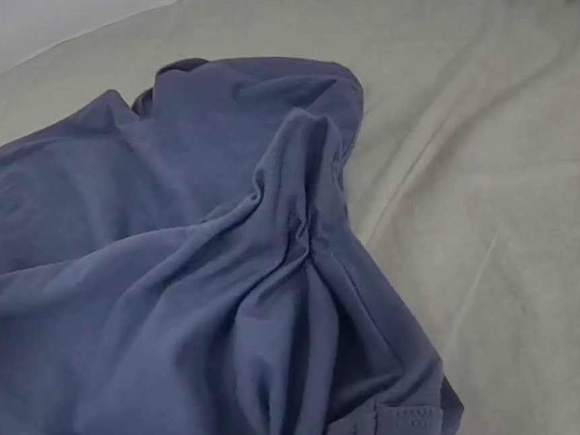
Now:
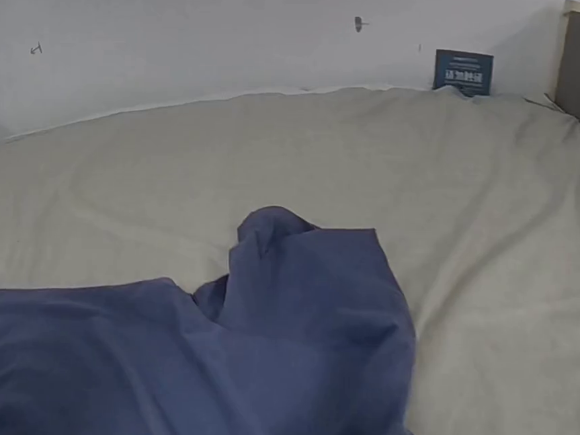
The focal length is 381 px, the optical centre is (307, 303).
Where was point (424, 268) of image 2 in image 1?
[400, 124]
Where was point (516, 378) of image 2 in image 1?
[548, 264]
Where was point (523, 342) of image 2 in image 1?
[552, 214]
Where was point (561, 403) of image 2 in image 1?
out of view
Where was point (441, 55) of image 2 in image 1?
out of view
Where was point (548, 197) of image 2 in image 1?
[557, 49]
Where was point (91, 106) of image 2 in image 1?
[35, 45]
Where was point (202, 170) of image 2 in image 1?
[131, 68]
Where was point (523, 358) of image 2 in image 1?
[555, 235]
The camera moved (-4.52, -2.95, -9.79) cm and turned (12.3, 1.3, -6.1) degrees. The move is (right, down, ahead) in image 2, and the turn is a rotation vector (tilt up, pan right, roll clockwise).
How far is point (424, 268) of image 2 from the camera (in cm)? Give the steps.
Same point in image 1: (400, 124)
Lens distortion: too large to triangulate
Depth by eye ≈ 36.3 cm
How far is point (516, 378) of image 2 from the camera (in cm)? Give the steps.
Same point in image 1: (548, 264)
Lens distortion: too large to triangulate
Depth by eye ≈ 27.7 cm
